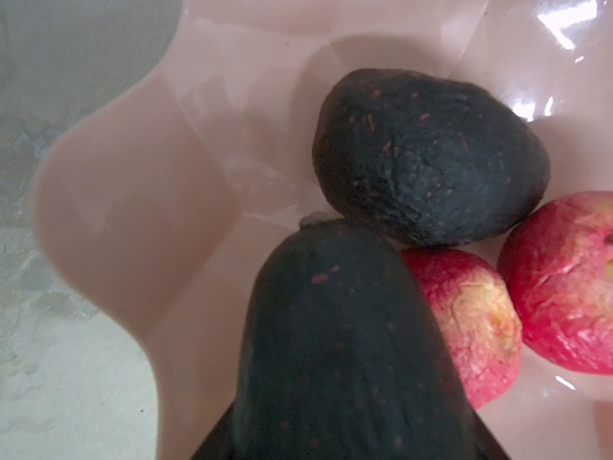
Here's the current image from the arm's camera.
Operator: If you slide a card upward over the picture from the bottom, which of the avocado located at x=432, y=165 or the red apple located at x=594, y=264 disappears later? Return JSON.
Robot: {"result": "the avocado"}
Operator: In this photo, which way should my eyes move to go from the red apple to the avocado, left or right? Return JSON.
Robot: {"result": "left"}
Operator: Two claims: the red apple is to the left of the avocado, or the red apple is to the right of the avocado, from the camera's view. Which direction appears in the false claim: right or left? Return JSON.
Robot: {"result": "left"}
